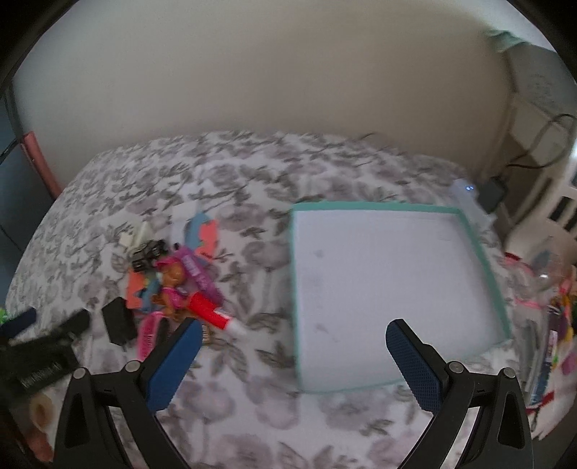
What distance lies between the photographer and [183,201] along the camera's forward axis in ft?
1.160

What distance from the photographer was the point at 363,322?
0.231 metres

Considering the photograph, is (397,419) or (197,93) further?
(197,93)

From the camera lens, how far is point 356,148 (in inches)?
17.00

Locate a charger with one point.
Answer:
(492, 193)

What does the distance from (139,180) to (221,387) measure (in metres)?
0.471

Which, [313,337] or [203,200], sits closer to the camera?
[313,337]

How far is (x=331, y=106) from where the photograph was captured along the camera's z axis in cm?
43.3

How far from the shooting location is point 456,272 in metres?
0.260

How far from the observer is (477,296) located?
0.237m

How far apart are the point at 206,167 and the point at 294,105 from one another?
0.257 m

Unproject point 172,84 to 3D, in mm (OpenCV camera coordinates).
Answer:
(-329, -467, 407)

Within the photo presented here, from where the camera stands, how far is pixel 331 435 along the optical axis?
0.544 feet

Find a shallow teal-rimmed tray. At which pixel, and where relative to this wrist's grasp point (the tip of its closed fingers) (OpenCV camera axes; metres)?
[469,231], offset (0.290, -0.074, 0.149)

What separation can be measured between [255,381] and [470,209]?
1.507 feet

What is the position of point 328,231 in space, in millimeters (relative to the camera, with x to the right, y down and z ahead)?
(50, -31, 301)

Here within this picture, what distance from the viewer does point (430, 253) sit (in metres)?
0.279

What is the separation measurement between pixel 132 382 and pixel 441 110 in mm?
646
